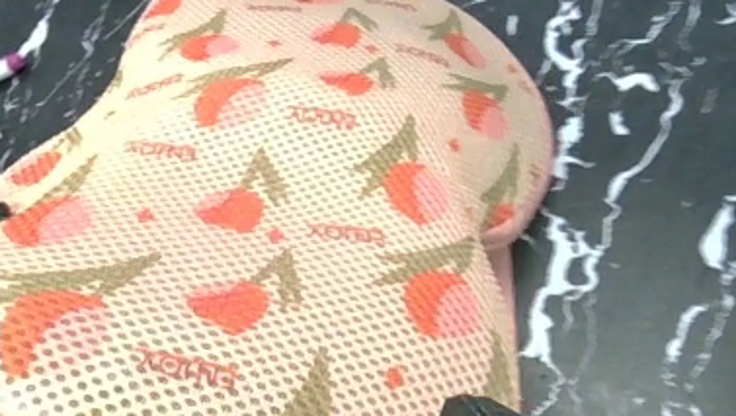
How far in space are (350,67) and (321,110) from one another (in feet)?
0.094

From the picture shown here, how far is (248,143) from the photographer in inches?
10.32

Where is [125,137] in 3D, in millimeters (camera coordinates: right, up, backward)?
(-76, 22, -262)

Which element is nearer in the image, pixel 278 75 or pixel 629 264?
pixel 278 75

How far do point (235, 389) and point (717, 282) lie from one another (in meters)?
0.241

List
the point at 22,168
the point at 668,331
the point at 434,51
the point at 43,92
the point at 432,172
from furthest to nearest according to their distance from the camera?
the point at 43,92 → the point at 668,331 → the point at 434,51 → the point at 432,172 → the point at 22,168

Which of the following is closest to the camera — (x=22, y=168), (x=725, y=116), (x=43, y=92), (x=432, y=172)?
(x=22, y=168)

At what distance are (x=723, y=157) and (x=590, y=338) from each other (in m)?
0.092

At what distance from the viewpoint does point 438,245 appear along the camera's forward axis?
0.251 m

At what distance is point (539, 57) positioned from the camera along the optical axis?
0.410 metres

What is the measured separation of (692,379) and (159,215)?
228mm

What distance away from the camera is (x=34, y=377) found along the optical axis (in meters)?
0.174

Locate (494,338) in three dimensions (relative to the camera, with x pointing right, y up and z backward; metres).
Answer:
(0.034, -0.037, -0.240)

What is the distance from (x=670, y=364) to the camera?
353 mm

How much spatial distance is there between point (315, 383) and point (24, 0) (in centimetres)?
38.8

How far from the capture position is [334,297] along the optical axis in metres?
0.221

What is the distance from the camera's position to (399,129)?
0.278m

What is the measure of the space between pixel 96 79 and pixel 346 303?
0.974 feet

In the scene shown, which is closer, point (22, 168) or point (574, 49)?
point (22, 168)

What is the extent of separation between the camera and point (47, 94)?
466 millimetres

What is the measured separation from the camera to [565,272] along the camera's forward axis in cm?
37.4

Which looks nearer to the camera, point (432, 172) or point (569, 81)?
point (432, 172)

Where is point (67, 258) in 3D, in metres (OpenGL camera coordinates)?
(-0.075, -0.012, -0.204)
